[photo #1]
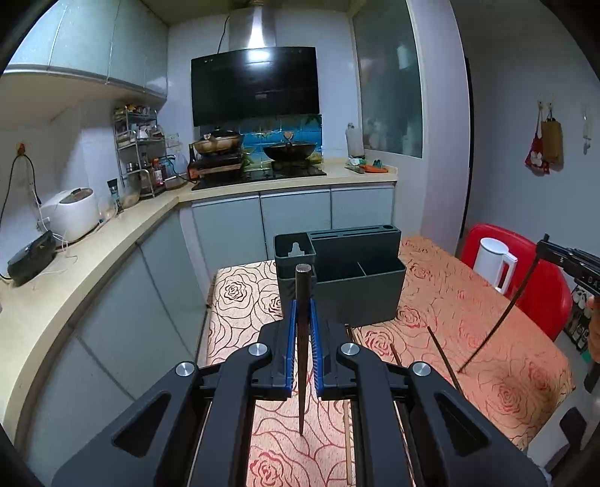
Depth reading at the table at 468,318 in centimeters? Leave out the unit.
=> 36.2
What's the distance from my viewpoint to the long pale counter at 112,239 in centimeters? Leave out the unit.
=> 58.4
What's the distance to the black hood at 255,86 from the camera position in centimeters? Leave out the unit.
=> 121.4
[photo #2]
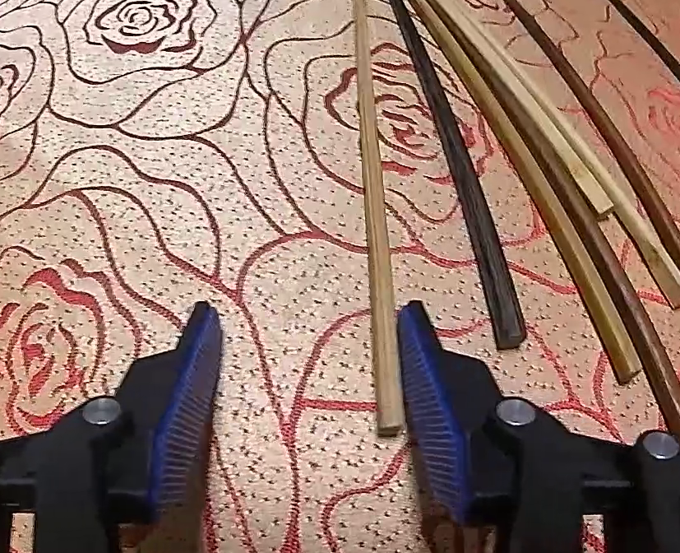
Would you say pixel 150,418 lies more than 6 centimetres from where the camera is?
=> Yes.
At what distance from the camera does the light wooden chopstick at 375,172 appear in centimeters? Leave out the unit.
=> 16.4
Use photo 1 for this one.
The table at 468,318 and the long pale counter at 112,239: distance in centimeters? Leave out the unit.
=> 100.9
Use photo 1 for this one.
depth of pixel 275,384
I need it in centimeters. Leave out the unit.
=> 6.0
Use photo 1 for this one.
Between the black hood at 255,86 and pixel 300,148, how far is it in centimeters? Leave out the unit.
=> 57.5
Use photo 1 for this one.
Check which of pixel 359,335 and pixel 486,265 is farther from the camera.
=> pixel 486,265
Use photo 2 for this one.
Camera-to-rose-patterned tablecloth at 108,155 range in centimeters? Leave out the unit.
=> 16.3
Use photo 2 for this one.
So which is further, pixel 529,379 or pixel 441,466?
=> pixel 529,379
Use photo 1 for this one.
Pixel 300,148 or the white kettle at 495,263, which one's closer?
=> white kettle at 495,263
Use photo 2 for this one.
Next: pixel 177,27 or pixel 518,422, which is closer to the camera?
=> pixel 518,422
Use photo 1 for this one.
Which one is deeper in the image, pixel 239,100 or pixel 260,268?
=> pixel 239,100
